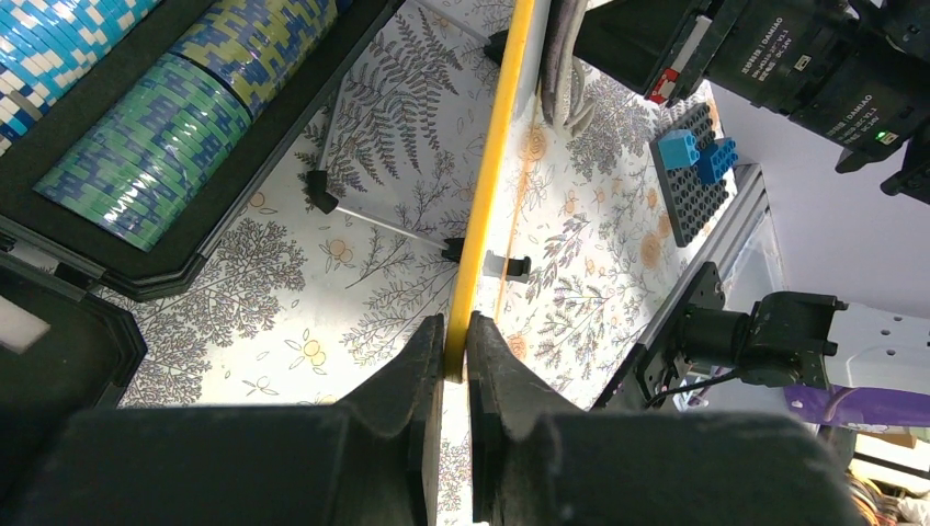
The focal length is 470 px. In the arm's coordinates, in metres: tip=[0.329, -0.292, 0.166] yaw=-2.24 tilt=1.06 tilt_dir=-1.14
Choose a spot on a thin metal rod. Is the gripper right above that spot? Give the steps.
Thin metal rod: pixel (360, 214)
Where the gripper would land: (293, 304)
Error right in the image ~ 0.035 m
Error up in the image ~ 0.054 m
Image right, in the arm's axes = (cos(yaw), sin(yaw)) = (cos(-2.24), sin(-2.24)) = (-0.620, -0.784)
Image up, in the arm's axes = (-sin(yaw), cos(yaw)) = (0.784, -0.620)
Move = error right * image right + error up * image up = 0.035 * (-0.620, -0.784) + 0.054 * (0.784, -0.620) = (0.021, -0.061) m
New position = tip + move = (0.329, -0.292) + (0.021, -0.061) = (0.350, -0.353) m
Length of the move = sqrt(0.021**2 + (-0.061)**2) = 0.065 m
Lined up (within 0.02 m)? 0.065 >= 0.02, so no
